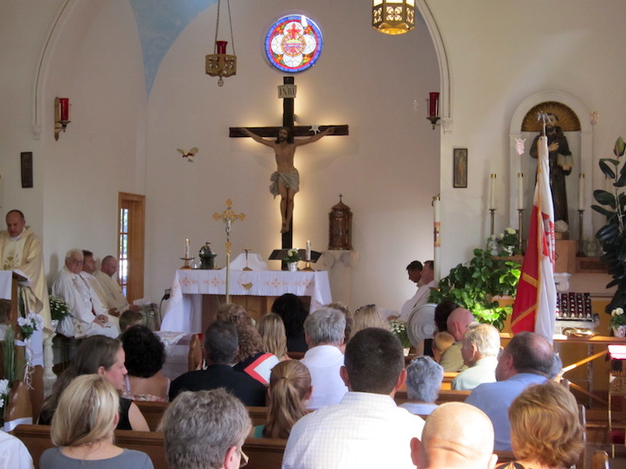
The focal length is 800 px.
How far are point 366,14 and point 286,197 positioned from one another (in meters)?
3.00

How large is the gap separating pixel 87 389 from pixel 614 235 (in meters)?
5.92

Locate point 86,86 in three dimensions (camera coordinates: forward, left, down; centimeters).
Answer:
(1054, 298, -195)

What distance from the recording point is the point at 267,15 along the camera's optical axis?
12.3m

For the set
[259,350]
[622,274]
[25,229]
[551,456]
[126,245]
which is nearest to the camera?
[551,456]

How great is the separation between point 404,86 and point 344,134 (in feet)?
3.69

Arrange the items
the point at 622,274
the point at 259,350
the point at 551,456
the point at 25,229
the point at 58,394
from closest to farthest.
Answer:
1. the point at 551,456
2. the point at 58,394
3. the point at 259,350
4. the point at 622,274
5. the point at 25,229

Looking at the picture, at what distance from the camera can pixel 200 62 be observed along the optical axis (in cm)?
1256

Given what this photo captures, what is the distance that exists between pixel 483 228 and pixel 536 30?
212cm

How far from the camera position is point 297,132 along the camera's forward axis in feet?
39.3

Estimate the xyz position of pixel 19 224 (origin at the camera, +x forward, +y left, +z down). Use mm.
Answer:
(8549, 3145, -103)

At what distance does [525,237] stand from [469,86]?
169 cm

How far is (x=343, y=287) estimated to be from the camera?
1196 centimetres

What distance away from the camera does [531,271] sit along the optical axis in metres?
6.62

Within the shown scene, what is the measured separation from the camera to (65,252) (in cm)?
994

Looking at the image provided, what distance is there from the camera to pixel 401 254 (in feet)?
38.9

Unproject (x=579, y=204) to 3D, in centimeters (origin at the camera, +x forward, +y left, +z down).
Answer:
(799, -263, -29)

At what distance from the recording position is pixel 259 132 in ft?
39.7

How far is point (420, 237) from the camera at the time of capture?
38.6 feet

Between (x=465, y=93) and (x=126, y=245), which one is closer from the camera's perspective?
(x=465, y=93)

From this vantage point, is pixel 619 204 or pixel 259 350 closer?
pixel 259 350

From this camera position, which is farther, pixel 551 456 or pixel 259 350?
pixel 259 350

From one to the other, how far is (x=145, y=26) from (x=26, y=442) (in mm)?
9600
